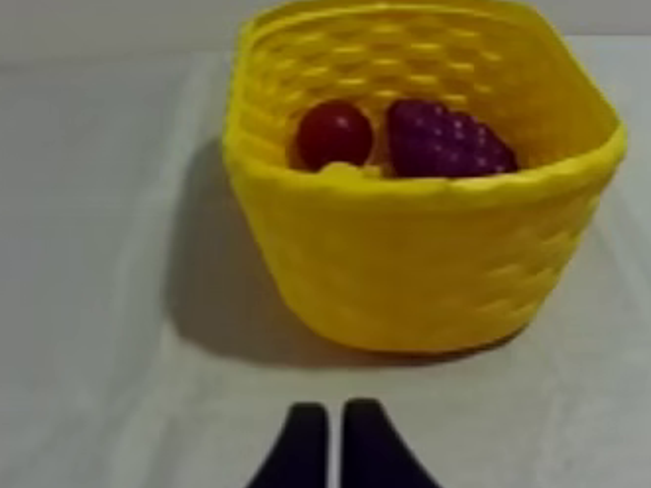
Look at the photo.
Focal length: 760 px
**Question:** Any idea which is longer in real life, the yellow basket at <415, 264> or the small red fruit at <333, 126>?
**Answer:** the yellow basket

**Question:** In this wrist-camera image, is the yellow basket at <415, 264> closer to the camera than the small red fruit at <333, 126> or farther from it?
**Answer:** closer

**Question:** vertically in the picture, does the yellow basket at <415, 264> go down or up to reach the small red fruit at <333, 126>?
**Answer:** up

